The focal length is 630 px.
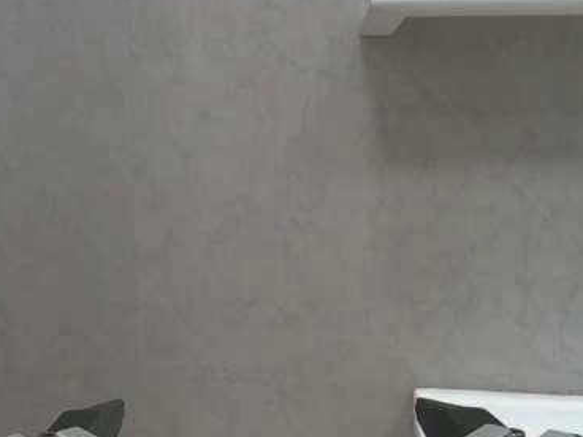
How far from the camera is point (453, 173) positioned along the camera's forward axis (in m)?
0.649

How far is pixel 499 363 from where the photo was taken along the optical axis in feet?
2.195

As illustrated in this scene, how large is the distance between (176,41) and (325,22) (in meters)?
0.150

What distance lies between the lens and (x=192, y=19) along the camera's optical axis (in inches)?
25.22

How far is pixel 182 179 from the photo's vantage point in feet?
2.163

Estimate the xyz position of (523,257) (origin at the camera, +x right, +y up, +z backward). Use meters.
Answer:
(0.235, -0.041, -0.656)

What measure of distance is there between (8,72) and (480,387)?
0.601m

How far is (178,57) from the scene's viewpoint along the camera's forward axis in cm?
64.5

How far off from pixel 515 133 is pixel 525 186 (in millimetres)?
53

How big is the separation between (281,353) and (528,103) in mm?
356

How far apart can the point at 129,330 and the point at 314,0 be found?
0.396m

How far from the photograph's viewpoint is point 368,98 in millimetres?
644

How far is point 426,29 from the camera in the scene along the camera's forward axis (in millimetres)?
613

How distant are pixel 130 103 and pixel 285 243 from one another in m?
0.218

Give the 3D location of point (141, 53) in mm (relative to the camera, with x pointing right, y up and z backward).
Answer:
(-154, 169, -644)

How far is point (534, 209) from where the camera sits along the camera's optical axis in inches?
25.59

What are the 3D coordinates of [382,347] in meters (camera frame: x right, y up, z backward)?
(0.097, -0.139, -0.672)

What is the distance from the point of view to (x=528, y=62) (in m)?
0.634
